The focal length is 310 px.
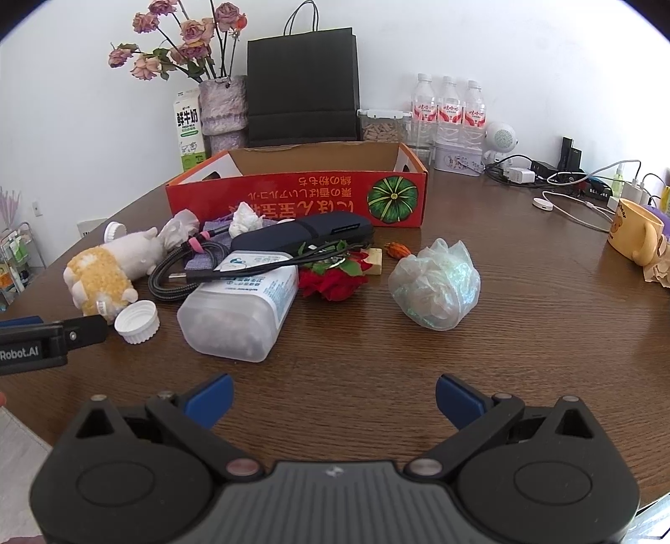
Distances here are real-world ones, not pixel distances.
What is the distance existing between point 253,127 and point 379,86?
32.4 centimetres

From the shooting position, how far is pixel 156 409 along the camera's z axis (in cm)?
7.4

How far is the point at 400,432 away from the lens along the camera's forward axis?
0.16 m

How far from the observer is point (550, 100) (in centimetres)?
53.8

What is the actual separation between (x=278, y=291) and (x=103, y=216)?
1243 mm

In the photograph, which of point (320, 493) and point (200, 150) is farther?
point (200, 150)

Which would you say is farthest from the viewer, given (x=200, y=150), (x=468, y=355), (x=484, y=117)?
(x=200, y=150)

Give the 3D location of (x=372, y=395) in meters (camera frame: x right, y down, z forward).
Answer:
(0.022, 0.057, 0.183)

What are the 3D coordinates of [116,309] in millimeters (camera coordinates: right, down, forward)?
(-191, 6, 222)

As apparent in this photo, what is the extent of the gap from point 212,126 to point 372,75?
0.41 meters

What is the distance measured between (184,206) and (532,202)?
57.3 centimetres

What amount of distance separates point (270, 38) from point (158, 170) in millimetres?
573

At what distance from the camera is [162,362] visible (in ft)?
0.67

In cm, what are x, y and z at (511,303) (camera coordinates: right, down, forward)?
(15.6, 0.1, 24.7)

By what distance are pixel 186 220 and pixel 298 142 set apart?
422 millimetres

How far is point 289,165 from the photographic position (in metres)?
0.53

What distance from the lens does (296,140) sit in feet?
2.11

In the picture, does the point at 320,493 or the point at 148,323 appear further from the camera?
the point at 148,323

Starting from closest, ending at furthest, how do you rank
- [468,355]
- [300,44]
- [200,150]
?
1. [468,355]
2. [300,44]
3. [200,150]

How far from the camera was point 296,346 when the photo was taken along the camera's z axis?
21.7 centimetres

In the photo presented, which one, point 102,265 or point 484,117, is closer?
point 102,265

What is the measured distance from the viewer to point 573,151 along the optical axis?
564mm

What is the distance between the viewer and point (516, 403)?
79 millimetres
